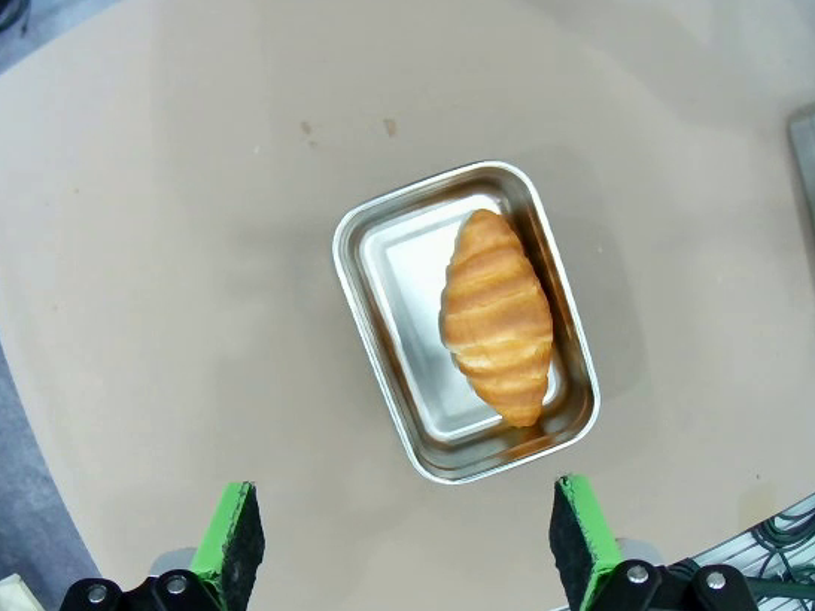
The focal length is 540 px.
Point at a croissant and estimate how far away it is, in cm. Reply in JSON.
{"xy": [496, 313], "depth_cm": 32.8}
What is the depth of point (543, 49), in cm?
33.3
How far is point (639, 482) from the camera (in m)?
0.388
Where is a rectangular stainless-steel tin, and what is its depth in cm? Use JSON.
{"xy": [394, 243], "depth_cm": 36.4}
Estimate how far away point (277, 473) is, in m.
0.399
